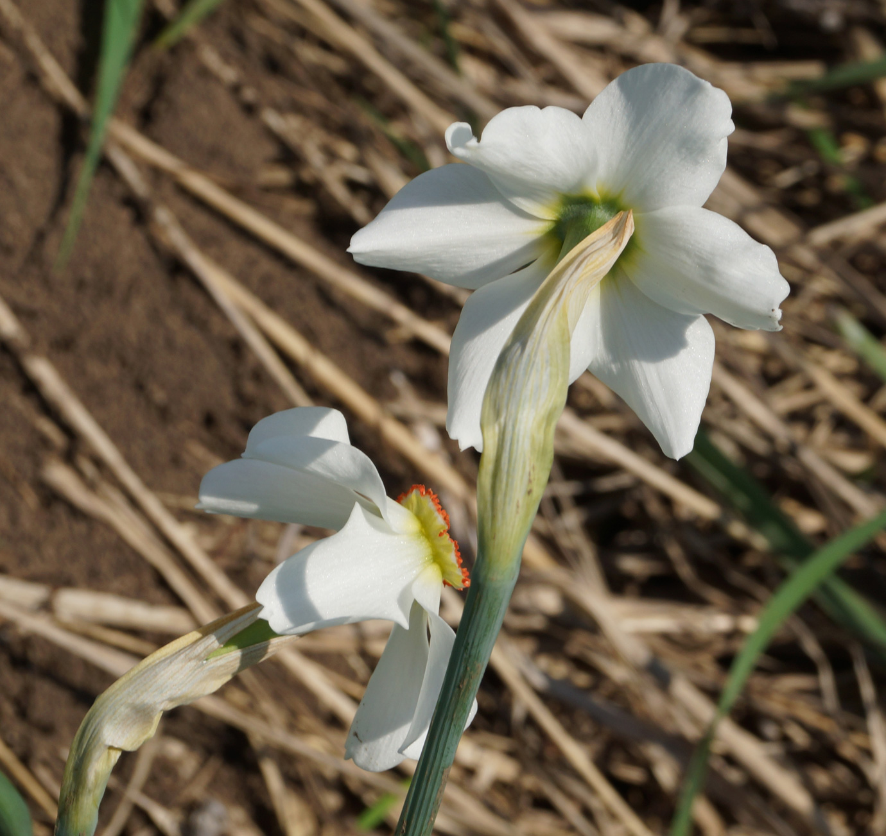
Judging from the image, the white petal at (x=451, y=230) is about 0.029 m long.
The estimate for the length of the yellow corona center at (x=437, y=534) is 0.017 m.
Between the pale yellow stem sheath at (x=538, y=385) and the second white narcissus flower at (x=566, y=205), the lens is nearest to the pale yellow stem sheath.
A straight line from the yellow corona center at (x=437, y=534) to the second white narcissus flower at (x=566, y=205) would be 0.055 m long.
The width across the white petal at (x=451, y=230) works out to 0.018 m.
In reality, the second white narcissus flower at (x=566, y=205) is 0.060 m wide.
